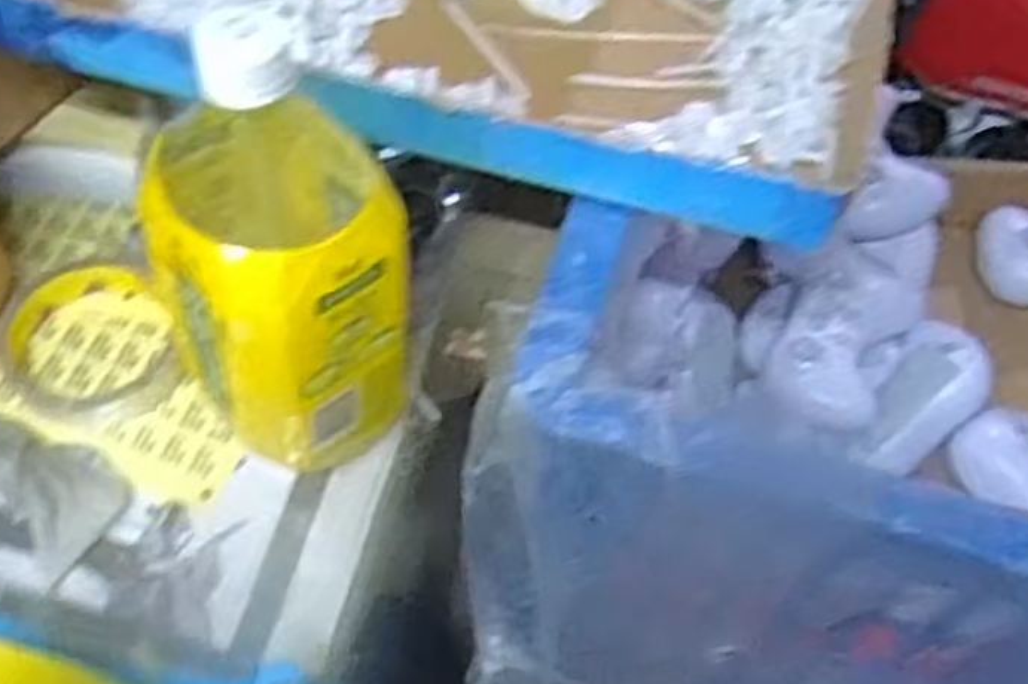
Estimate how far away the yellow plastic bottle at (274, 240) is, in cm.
42.2
